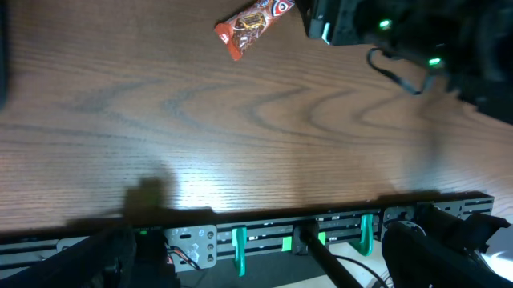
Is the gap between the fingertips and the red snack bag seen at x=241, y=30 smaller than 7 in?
No

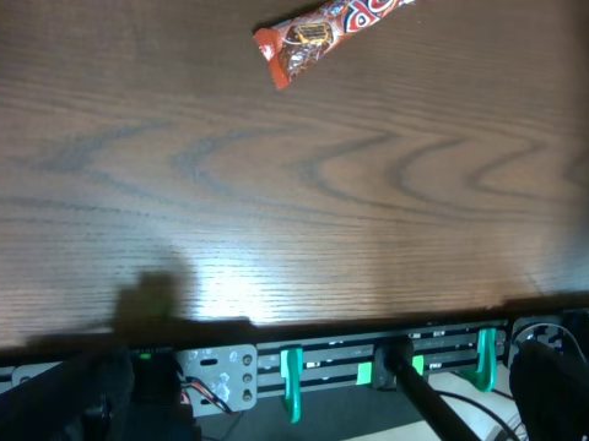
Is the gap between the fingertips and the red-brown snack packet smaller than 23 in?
Yes

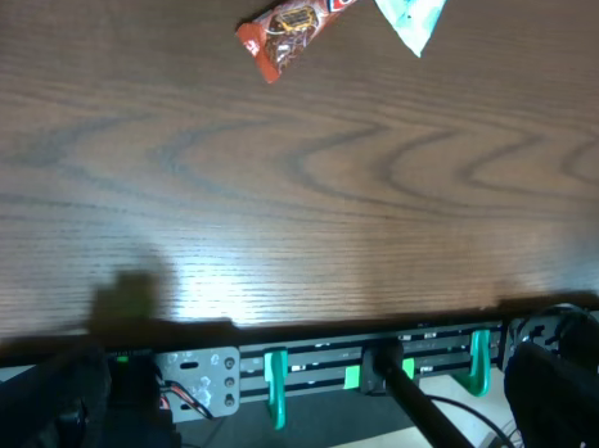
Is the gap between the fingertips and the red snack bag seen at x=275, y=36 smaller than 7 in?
No

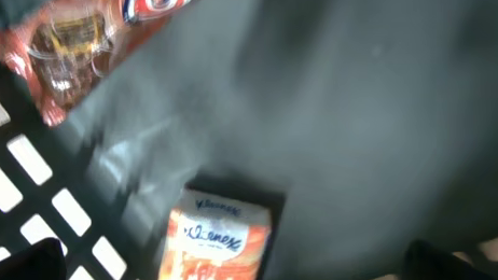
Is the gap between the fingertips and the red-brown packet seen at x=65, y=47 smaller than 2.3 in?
No

